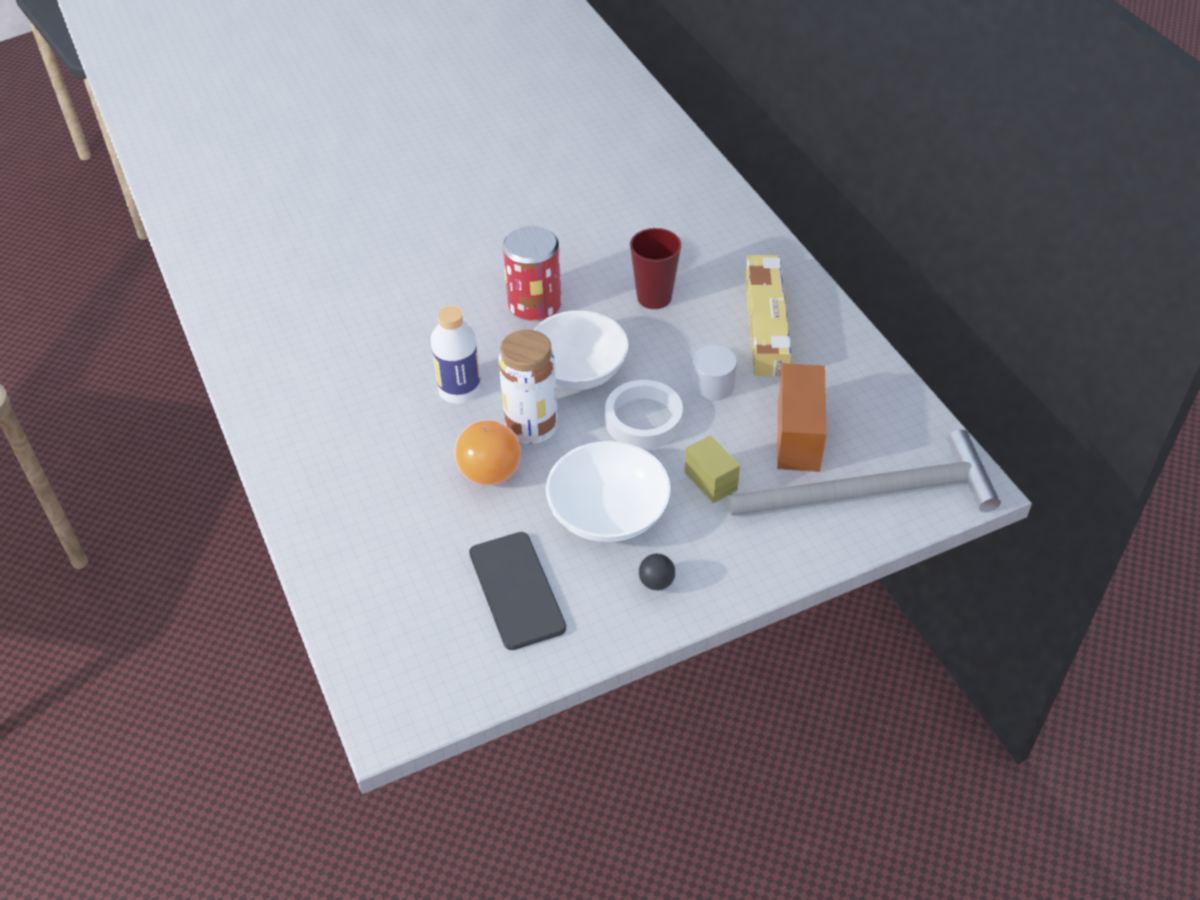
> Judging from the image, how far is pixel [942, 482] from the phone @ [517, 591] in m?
0.52
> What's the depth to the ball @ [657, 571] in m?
1.48
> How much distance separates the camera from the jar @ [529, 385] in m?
1.58
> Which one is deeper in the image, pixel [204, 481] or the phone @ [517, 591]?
pixel [204, 481]
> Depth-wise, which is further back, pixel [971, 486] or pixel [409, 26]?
pixel [409, 26]
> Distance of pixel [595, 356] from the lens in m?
1.76
